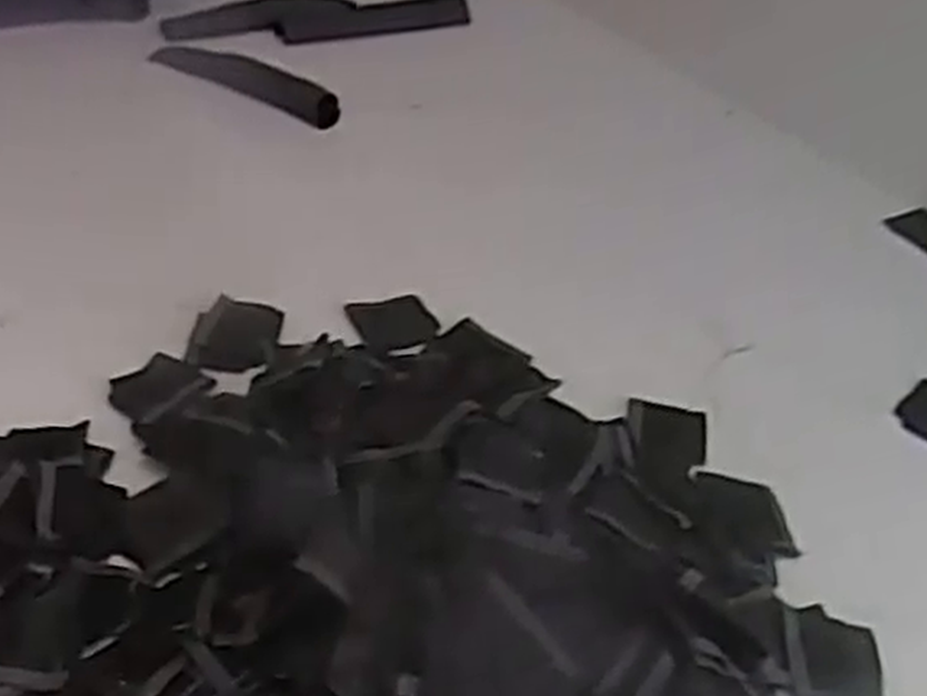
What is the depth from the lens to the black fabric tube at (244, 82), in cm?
94.4
